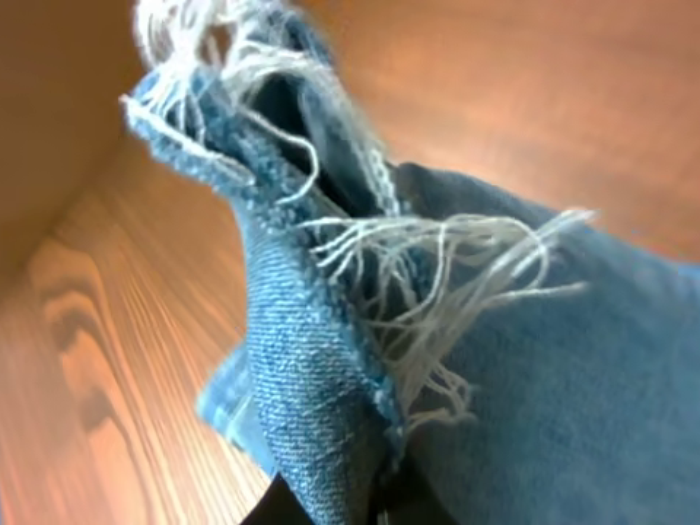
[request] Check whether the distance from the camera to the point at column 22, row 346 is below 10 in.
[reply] No.
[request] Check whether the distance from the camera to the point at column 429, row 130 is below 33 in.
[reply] Yes.
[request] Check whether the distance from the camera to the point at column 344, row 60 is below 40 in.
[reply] Yes.
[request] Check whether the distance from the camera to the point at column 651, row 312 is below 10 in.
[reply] Yes.
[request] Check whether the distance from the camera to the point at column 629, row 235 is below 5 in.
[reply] No.
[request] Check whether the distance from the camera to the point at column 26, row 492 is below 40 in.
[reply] Yes.
